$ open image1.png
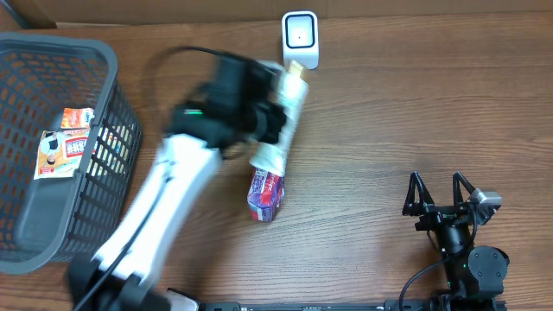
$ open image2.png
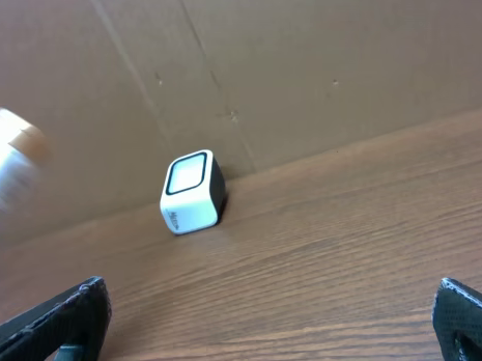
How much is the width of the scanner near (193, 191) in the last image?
My estimate is 11.2 centimeters.
